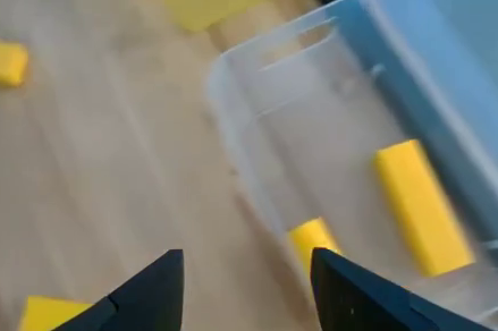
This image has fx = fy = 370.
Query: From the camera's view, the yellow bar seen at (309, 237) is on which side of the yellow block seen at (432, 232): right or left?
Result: left
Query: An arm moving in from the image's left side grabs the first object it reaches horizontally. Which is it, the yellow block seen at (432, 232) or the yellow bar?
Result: the yellow bar
